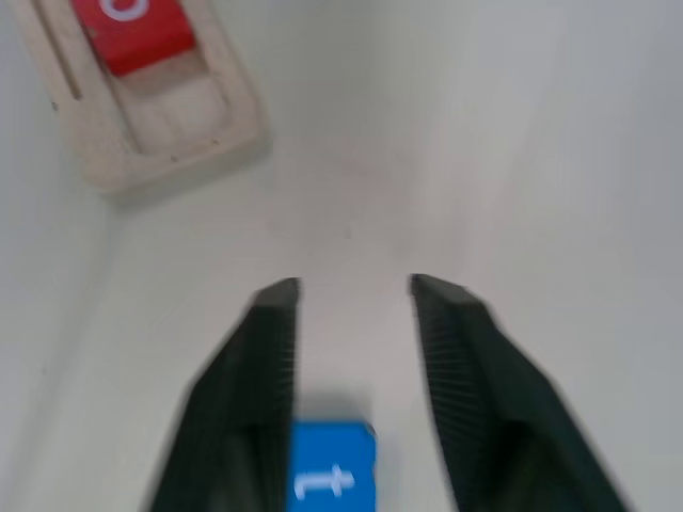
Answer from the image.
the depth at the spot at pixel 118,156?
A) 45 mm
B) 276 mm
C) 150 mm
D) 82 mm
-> C
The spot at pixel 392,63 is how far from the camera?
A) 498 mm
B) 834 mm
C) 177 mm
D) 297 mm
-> C
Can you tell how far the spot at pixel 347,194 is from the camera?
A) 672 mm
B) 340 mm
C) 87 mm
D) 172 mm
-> D
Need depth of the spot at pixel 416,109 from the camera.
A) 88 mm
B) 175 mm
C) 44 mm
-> B
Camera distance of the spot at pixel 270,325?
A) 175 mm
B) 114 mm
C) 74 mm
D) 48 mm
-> C
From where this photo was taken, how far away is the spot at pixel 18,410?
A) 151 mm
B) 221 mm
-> A
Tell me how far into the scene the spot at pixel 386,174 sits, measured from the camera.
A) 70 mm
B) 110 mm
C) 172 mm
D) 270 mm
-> C
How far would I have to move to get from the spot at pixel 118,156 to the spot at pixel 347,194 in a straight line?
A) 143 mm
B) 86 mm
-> B
